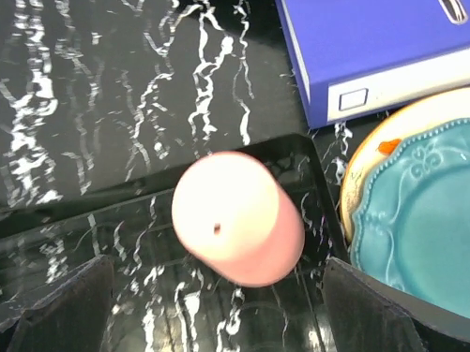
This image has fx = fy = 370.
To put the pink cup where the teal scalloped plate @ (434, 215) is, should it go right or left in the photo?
right
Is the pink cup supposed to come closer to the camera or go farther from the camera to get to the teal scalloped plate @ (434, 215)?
farther
